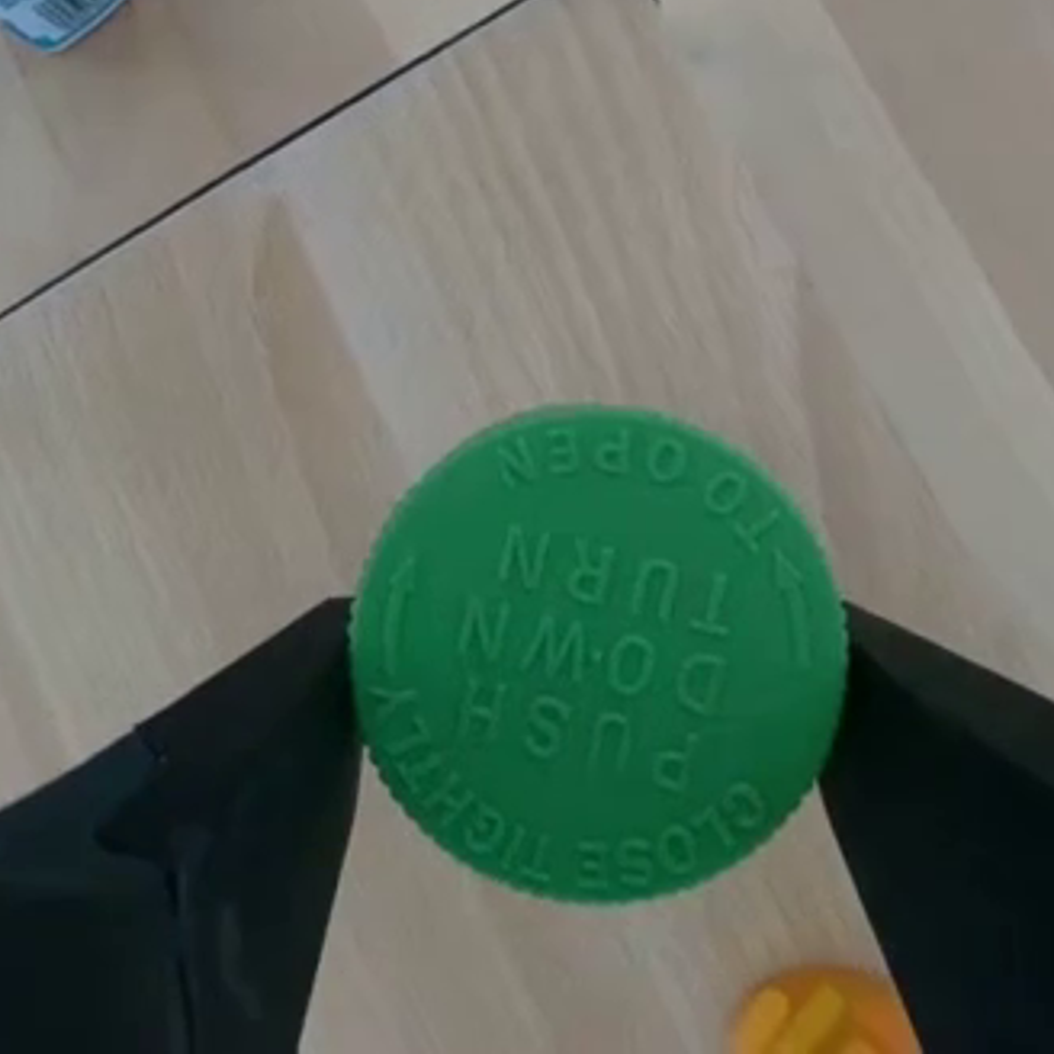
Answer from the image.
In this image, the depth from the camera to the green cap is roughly 3 inches.
